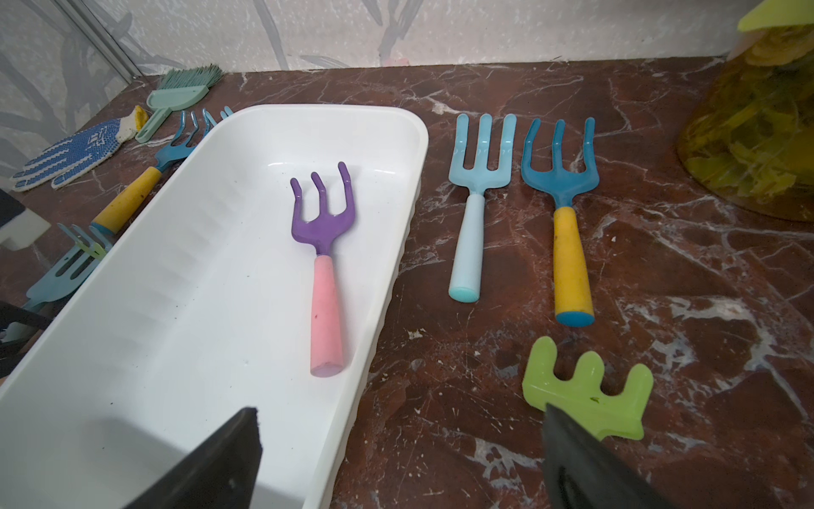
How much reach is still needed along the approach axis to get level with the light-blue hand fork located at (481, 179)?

245 mm

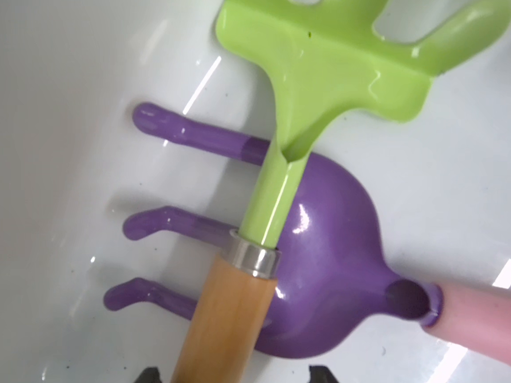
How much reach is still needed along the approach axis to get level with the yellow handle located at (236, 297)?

7 mm

